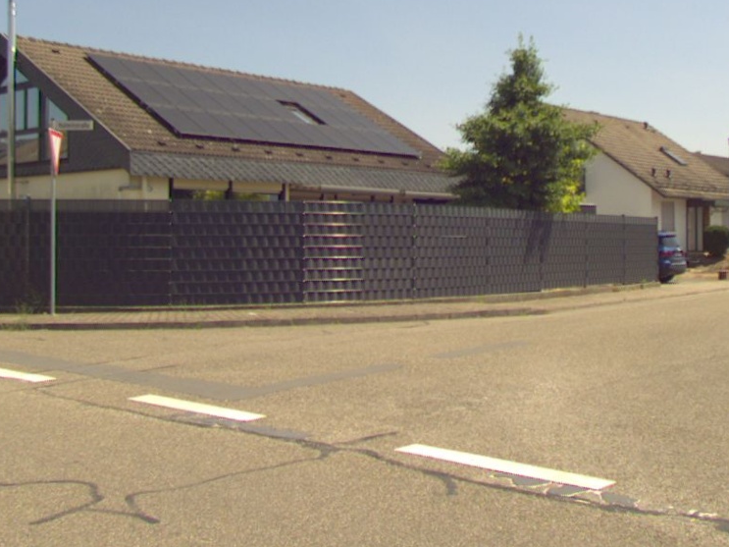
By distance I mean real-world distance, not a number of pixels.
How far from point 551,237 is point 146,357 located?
14216mm

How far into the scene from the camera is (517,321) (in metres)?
16.6

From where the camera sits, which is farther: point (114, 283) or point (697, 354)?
point (114, 283)

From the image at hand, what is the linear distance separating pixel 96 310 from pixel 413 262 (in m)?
6.06

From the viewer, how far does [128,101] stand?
26.1 m

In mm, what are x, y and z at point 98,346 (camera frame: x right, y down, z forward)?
(-3372, 885, 12544)

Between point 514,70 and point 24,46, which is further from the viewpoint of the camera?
point 24,46

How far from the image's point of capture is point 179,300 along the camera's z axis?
17042 millimetres

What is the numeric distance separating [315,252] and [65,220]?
14.5 ft

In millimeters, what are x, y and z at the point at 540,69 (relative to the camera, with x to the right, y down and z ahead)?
(4319, -4871, 23724)

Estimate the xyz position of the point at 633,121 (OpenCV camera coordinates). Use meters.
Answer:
(14.08, -7.77, 50.83)

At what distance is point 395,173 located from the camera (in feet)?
98.6

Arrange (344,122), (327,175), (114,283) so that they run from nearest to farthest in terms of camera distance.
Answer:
1. (114,283)
2. (327,175)
3. (344,122)

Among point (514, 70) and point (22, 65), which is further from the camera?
point (22, 65)

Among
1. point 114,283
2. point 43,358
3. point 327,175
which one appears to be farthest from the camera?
point 327,175

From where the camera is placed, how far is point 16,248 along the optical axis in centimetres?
1694

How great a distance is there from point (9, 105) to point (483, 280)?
13.7 metres

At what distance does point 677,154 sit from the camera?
48481 millimetres

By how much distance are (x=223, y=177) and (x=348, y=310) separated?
8.71 m

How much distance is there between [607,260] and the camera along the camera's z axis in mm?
26084

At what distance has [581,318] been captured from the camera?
17260mm

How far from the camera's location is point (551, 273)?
2360 cm

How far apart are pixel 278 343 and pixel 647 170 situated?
3282 cm
